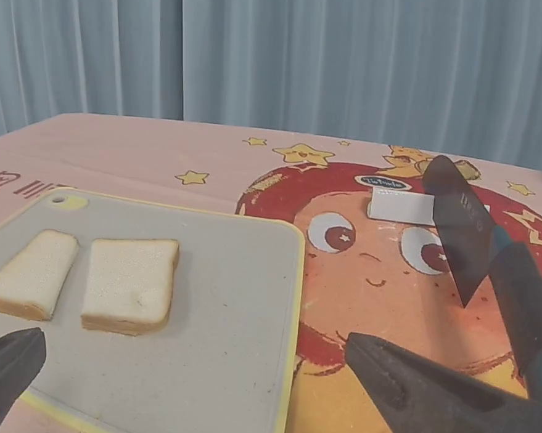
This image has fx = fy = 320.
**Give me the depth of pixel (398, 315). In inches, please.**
Depth: 7.9 in.

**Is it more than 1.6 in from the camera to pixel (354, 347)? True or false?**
true

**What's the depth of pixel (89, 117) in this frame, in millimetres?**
Maybe 539 mm.

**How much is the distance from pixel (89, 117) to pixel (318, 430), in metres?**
Somewhere around 0.622 m.

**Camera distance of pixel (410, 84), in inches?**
About 34.1 in from the camera.

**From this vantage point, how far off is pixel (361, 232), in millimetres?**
It's roughly 278 mm from the lens.

